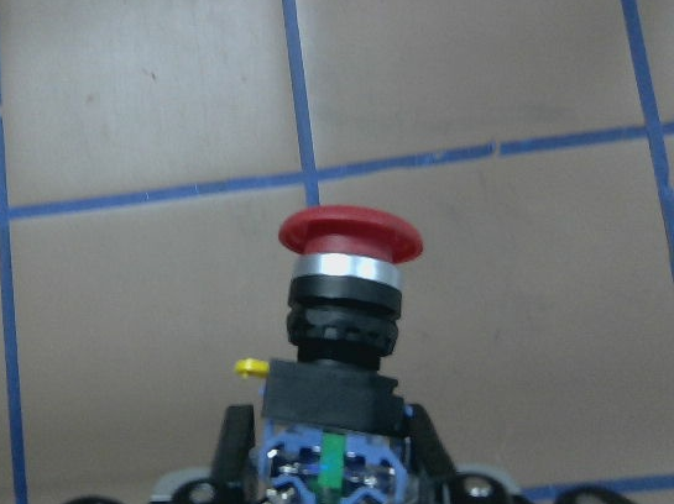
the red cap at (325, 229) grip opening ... 12 millimeters.
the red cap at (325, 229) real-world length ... 36 millimeters.
